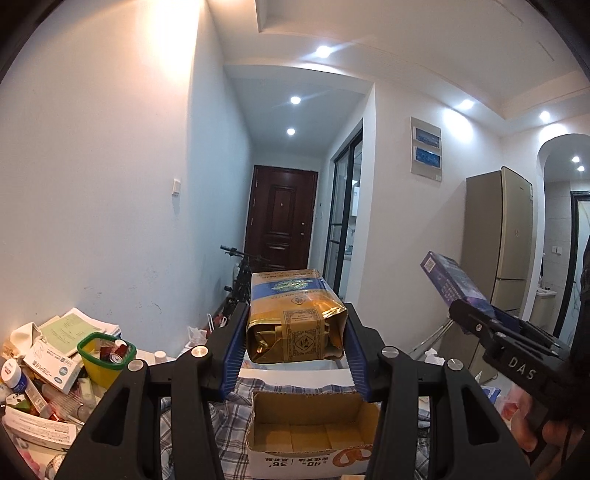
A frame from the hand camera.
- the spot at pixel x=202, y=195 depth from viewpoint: 1.66 metres
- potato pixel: Not in the image
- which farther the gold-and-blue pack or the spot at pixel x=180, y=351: The spot at pixel x=180, y=351
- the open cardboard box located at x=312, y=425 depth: 0.33 metres
